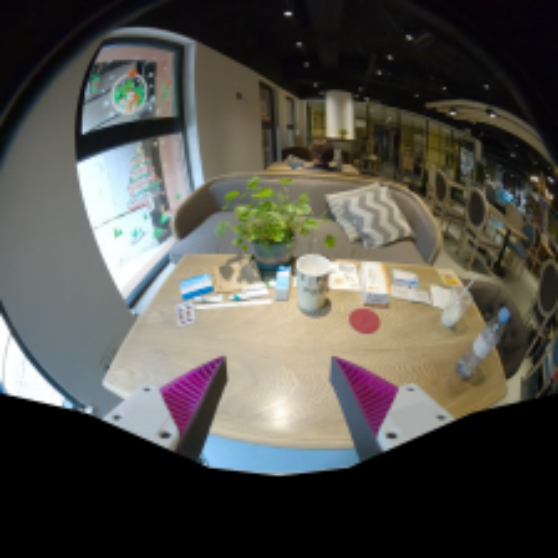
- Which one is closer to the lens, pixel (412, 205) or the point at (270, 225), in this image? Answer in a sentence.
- Between pixel (412, 205) and the point at (270, 225), the lens is nearest to the point at (270, 225).
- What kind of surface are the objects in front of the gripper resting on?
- They are resting on a light wooden table.
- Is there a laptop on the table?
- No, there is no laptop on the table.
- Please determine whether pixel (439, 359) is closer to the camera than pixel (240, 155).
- Yes.
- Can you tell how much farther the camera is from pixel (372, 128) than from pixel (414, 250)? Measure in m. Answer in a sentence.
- The front-to-back separation from pixel (414, 250) back to pixel (372, 128) is 3.22 metres.
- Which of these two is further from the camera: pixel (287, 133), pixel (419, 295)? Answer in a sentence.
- Of pixel (287, 133) and pixel (419, 295), the one farther from the camera is pixel (287, 133).
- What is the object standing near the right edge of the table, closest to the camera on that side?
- It is a clear plastic bottle with a blue cap.
